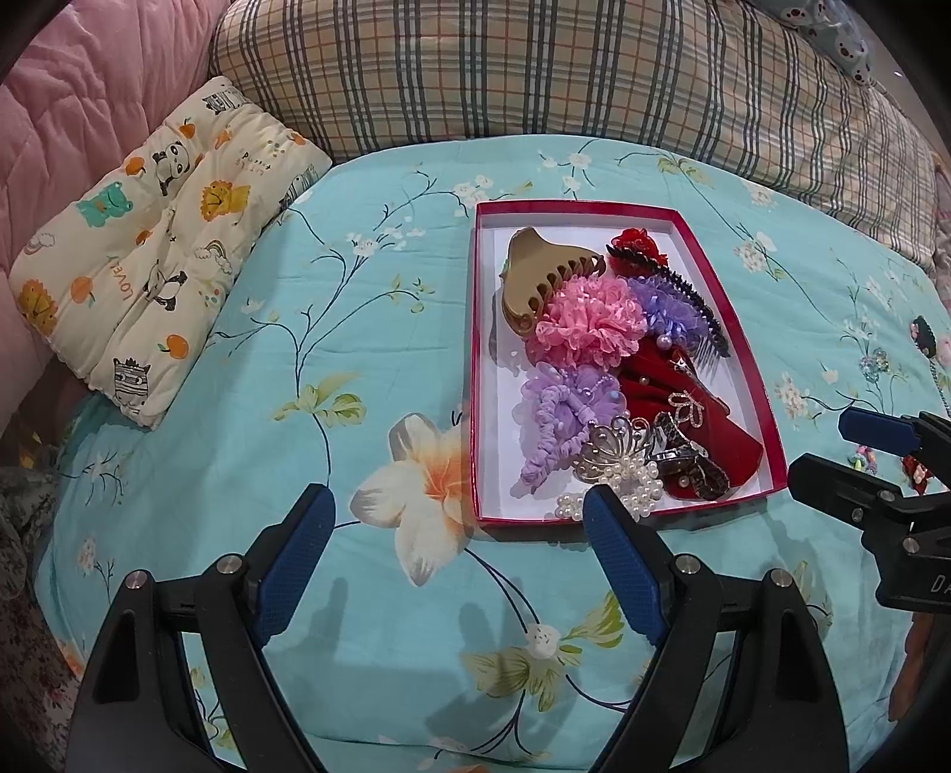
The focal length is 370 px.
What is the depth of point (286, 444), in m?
0.238
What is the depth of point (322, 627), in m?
0.167
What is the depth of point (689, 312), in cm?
22.2
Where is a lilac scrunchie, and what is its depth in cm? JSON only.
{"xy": [553, 411], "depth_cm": 20.3}
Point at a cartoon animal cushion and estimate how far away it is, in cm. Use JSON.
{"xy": [155, 262], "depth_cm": 26.6}
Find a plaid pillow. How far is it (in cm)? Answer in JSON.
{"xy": [535, 78], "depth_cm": 31.7}
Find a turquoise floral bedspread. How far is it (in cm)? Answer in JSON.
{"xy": [333, 333], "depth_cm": 28.9}
